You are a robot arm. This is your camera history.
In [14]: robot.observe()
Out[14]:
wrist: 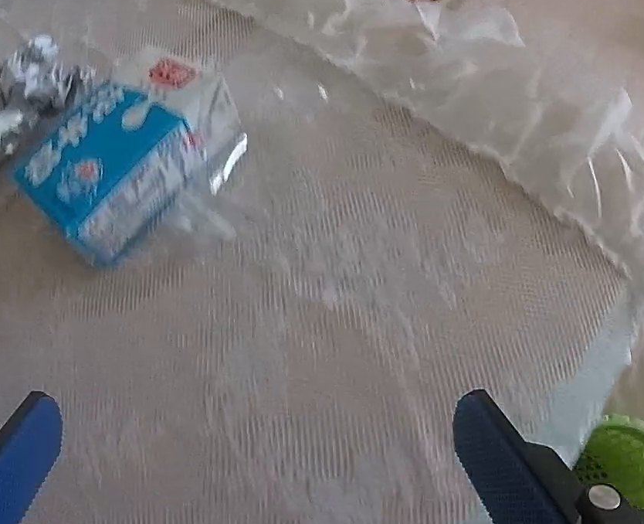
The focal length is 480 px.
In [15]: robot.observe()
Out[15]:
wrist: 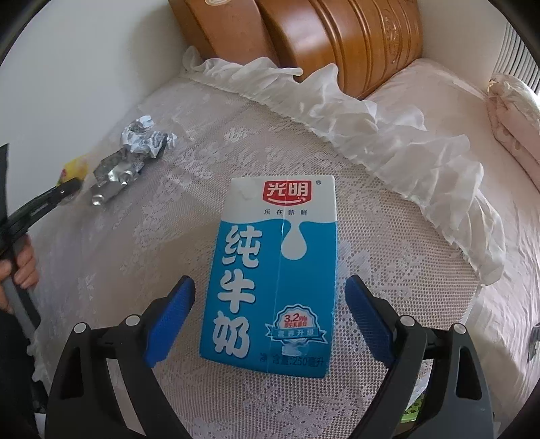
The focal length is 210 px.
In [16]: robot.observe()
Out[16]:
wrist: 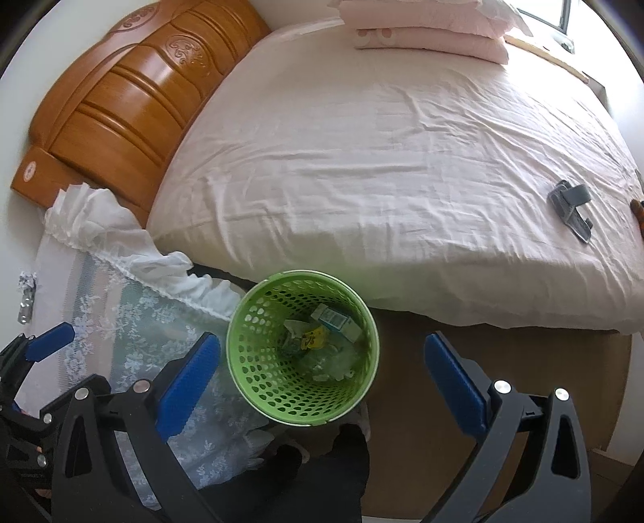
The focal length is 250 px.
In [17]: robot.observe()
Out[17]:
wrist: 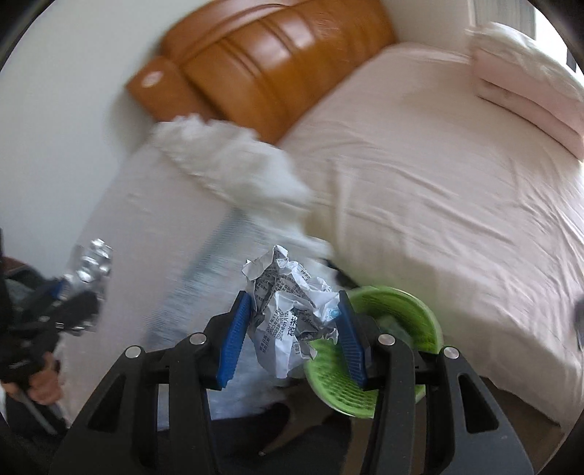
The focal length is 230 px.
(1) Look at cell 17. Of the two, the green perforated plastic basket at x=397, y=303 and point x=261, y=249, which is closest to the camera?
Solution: point x=261, y=249
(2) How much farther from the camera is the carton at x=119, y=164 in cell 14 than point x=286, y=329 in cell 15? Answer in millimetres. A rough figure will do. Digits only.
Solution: 112
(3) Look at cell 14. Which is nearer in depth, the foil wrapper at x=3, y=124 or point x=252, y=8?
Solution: foil wrapper at x=3, y=124
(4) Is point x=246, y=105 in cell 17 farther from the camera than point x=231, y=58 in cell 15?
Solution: Yes.
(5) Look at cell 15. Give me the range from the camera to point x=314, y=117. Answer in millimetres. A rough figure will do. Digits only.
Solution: 182
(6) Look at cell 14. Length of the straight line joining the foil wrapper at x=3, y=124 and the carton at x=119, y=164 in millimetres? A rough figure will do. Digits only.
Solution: 108
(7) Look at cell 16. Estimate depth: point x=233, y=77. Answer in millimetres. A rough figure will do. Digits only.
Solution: 807
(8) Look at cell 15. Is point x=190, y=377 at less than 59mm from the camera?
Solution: No.
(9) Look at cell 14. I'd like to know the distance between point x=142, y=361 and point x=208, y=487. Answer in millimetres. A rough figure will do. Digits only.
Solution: 65
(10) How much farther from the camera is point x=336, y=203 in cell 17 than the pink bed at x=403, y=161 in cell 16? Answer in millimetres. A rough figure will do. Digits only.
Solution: 82
